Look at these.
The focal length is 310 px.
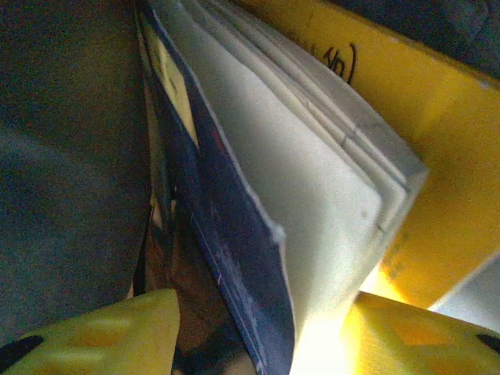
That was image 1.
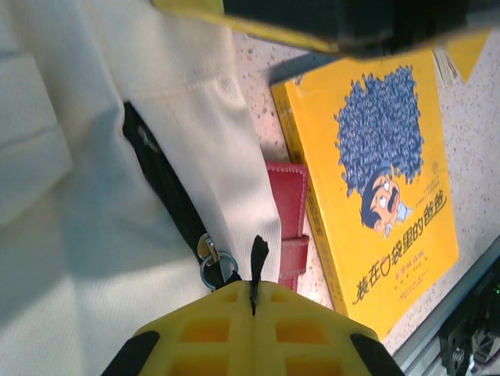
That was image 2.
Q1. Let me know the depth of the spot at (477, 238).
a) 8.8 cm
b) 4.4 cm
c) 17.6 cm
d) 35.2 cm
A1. d

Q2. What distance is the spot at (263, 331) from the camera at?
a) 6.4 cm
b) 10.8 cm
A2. a

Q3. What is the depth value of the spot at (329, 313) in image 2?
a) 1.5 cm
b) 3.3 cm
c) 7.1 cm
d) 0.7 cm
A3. c

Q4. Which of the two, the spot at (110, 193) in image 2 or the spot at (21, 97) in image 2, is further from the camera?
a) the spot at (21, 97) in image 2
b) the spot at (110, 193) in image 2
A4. b

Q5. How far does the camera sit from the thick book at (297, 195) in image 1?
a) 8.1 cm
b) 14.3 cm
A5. a

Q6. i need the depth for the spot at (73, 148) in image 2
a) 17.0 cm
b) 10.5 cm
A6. b

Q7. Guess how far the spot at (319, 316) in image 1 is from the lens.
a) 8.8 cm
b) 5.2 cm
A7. a

